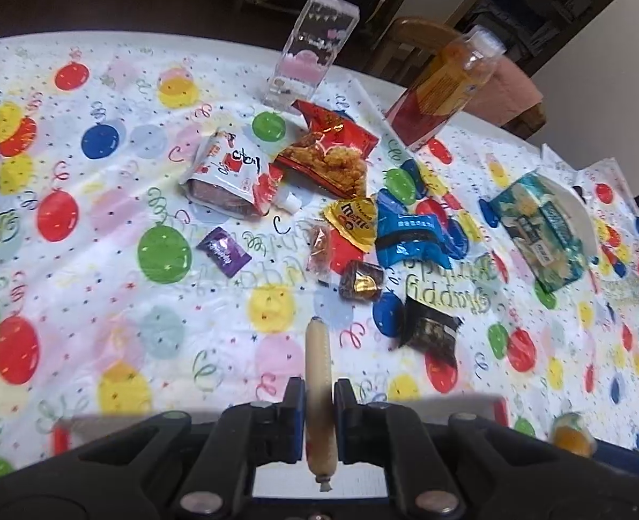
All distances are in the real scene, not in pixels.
**how far away is pixel (x=91, y=210) from pixel (x=35, y=237)**
5.6 cm

**Is there a black pack in view?**
yes

**is pixel (x=350, y=330) closer than 20 cm to the camera**
no

**Locate the red chips bag with one point.**
(x=329, y=149)

